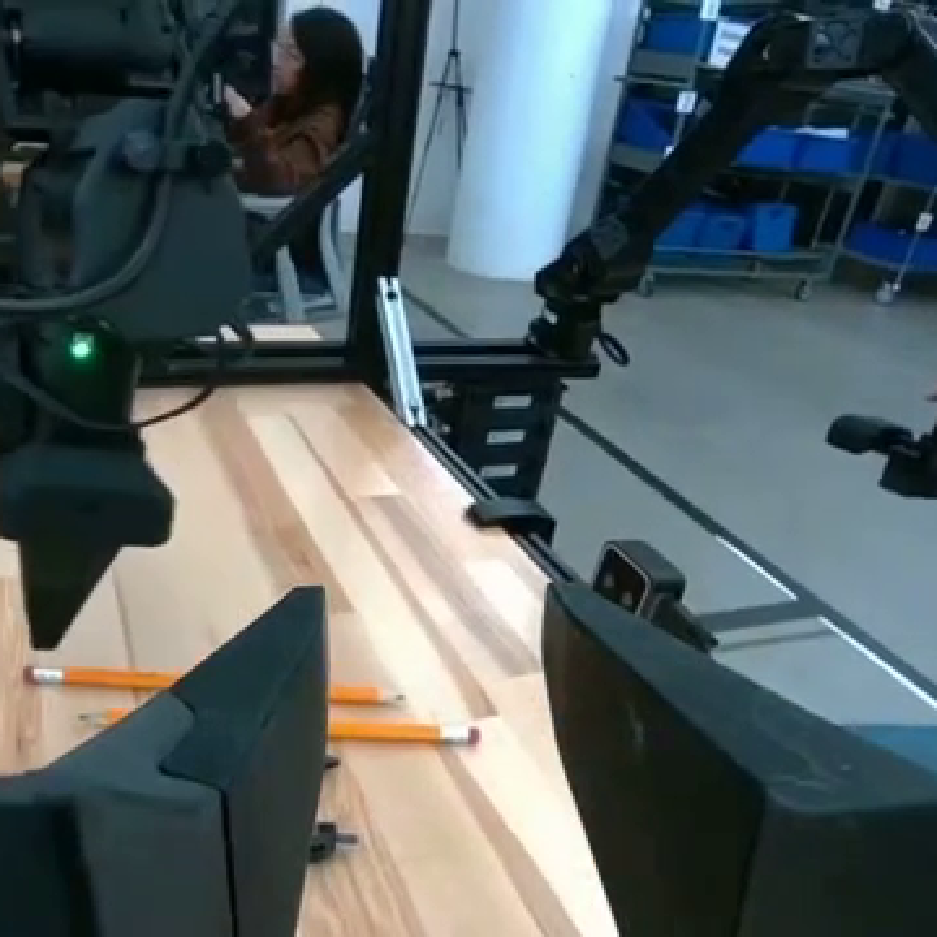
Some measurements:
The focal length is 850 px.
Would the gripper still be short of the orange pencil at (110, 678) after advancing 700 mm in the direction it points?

no

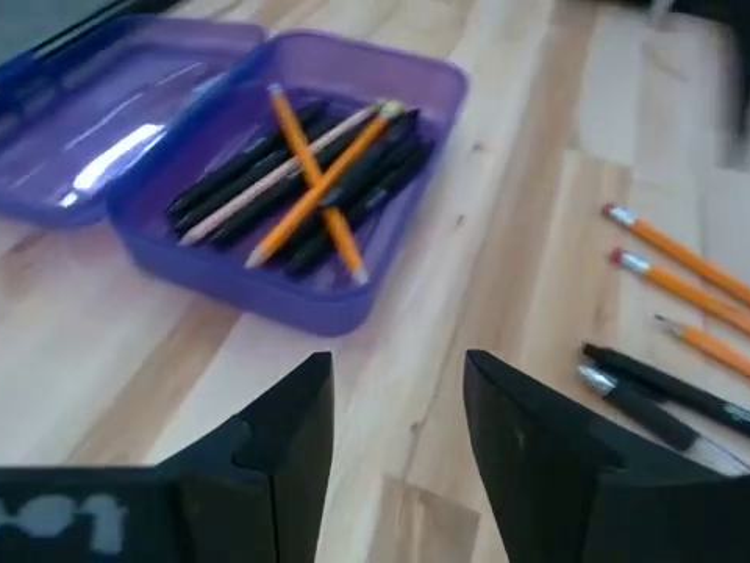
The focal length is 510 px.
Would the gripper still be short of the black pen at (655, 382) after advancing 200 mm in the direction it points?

no

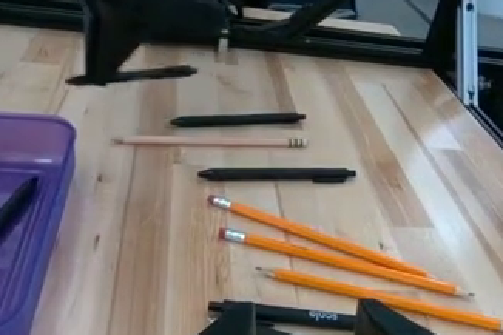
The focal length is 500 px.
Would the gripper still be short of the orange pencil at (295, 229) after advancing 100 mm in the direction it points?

yes

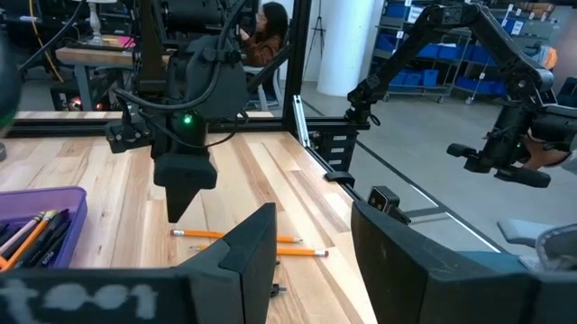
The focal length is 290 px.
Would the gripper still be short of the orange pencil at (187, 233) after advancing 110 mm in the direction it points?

yes

